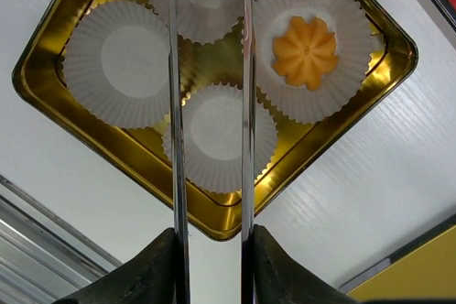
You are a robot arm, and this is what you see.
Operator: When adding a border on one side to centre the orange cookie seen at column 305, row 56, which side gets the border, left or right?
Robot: Right
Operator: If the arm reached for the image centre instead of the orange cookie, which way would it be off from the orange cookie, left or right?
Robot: Left
